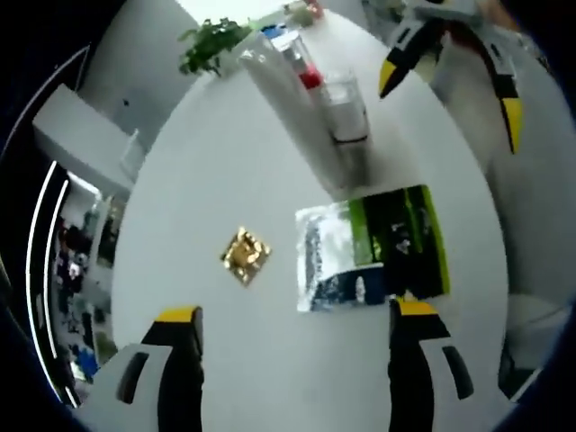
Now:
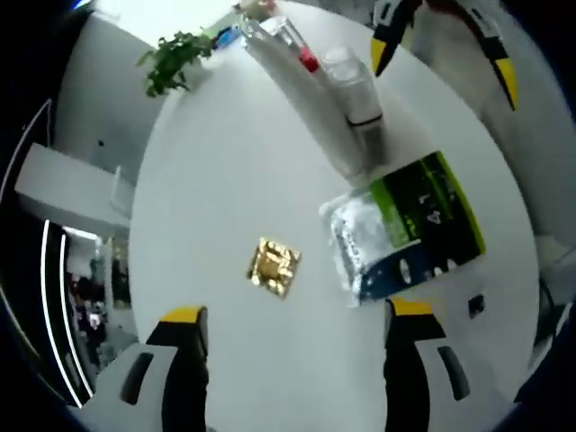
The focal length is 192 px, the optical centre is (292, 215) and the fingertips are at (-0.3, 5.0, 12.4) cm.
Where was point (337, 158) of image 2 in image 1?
[318, 171]
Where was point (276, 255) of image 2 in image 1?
[250, 245]
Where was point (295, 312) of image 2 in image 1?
[253, 302]
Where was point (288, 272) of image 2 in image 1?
[256, 263]
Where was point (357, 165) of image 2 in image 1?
[339, 181]
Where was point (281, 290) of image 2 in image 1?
[246, 278]
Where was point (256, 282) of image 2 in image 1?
[226, 265]
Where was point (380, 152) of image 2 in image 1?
[364, 173]
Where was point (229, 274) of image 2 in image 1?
[204, 255]
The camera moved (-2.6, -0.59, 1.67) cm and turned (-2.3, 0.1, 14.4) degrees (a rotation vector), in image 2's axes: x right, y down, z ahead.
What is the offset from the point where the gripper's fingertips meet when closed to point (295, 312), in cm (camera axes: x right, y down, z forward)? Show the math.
In image 1: (253, 302)
Lens distortion: too large to triangulate
Depth by eye ≈ 20.5 cm
Right of the camera ≈ 0.4 cm
Down from the camera ≈ 11.5 cm
From the fingertips = (right, down, depth) − fingertips = (0.4, 11.5, 20.5) − (-0.3, 5.0, 12.4) = (0.7, 6.5, 8.1) cm
Between the fingers? no
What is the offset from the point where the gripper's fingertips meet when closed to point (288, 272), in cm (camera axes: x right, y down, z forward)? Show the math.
In image 1: (256, 263)
Lens distortion: small
Without the rotation = (256, 263) rotated by (2.3, -0.1, -14.4) degrees = (268, 262)
Parallax in x = 268 − 288 = -20 px
Pixels from centre = 268 − 292 = -24 px
Depth = (focal length × move right − pixels from centre × move ahead) / parallax = (192 × (-2.6) − (-24) × 1.67) / (-20) = (-499.2 − (-40.08)) / (-20) = -459.12 / (-20) = 23.0 cm
Right of the camera ≈ -0.5 cm
Down from the camera ≈ 7.0 cm
From the fingertips = (right, down, depth) − fingertips = (-0.5, 7.0, 23.0) − (-0.3, 5.0, 12.4) = (-0.2, 2.0, 10.6) cm
Between the fingers? no
